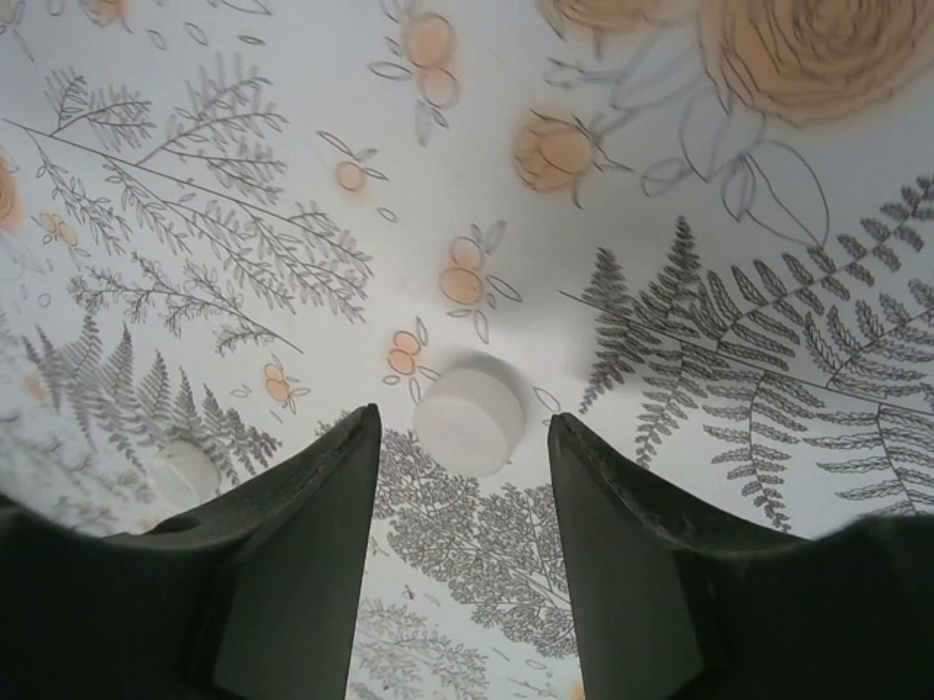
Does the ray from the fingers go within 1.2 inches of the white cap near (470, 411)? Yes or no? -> yes
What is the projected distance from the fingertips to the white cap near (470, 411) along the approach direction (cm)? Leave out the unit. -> 1.4
